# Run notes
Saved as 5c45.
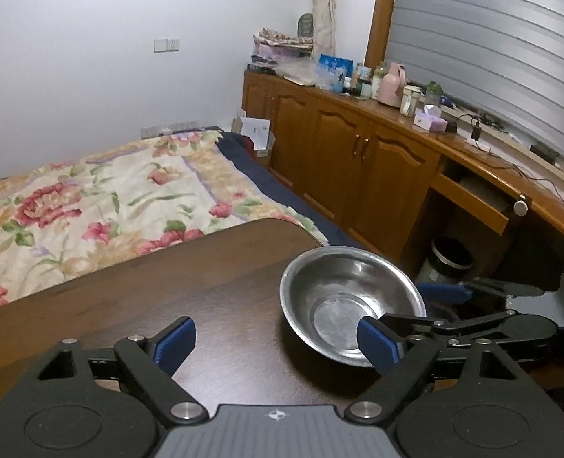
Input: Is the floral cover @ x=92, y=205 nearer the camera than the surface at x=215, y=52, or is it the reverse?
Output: the floral cover @ x=92, y=205
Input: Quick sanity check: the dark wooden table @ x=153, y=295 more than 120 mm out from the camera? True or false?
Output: true
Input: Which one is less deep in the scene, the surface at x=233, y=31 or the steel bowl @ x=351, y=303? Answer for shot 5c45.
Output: the steel bowl @ x=351, y=303
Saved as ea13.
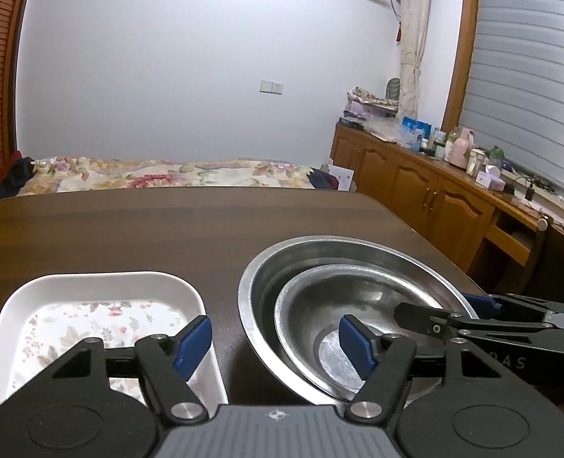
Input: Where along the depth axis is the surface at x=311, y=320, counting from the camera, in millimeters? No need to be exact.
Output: ~203 mm
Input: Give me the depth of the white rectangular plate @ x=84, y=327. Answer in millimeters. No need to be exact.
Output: ~172 mm
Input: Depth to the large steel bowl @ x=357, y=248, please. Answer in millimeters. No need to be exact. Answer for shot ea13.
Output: ~236 mm
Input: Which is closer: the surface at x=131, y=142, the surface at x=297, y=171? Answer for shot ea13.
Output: the surface at x=297, y=171
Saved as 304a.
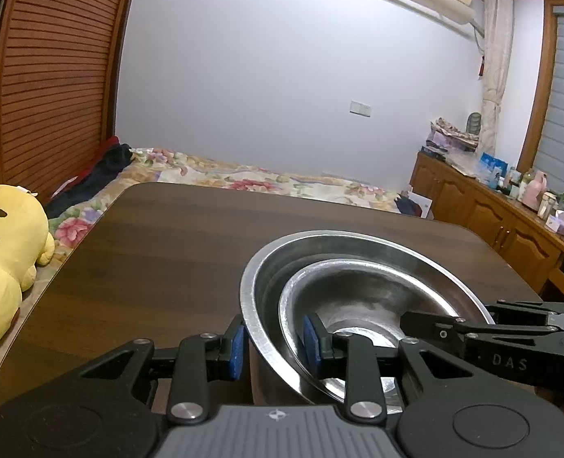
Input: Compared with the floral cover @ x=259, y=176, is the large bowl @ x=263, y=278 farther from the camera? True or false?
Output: false
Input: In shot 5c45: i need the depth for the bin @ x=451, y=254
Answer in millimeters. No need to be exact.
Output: ~1351 mm
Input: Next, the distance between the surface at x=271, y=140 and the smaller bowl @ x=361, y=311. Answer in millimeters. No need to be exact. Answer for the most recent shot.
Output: ~2126 mm
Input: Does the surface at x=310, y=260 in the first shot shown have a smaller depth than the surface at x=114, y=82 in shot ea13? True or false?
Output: true
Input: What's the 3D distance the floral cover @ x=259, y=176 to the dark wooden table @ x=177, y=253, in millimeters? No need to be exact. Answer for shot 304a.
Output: ~1191 mm
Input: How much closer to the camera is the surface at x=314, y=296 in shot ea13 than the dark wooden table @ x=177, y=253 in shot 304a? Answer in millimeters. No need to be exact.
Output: 104 mm
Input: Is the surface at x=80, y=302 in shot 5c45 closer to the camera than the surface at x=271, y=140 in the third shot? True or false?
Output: true
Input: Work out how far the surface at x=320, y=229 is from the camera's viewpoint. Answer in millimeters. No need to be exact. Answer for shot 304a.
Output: ~434 mm
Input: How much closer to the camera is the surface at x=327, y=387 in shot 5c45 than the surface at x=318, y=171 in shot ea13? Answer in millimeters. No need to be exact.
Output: 1390 mm
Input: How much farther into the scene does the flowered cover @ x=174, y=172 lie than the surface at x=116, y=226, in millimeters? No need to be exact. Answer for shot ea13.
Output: ~991 mm
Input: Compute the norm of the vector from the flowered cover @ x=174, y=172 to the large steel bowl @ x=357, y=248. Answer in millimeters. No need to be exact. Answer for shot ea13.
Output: ~1245 mm
